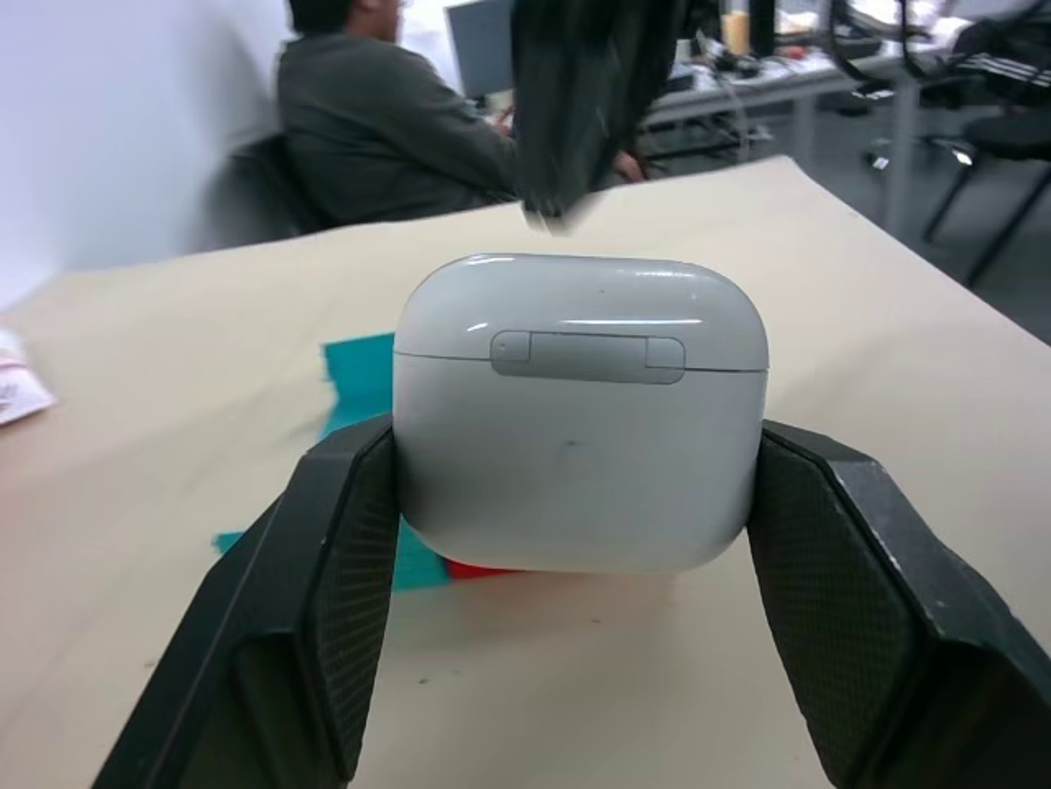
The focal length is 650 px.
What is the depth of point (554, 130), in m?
0.10
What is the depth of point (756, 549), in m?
0.10
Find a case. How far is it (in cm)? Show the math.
Pixel: (577, 431)
Edge pixels: (392, 407), (761, 421)
Apparent size = √((761 - 392)² + (421 - 407)²) = 369 px
Real size ≈ 5.2 cm
Distance from the camera = focal length × real size / apparent size = 650 × 5.2 / 369 = 9.2 cm
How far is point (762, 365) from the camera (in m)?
0.09
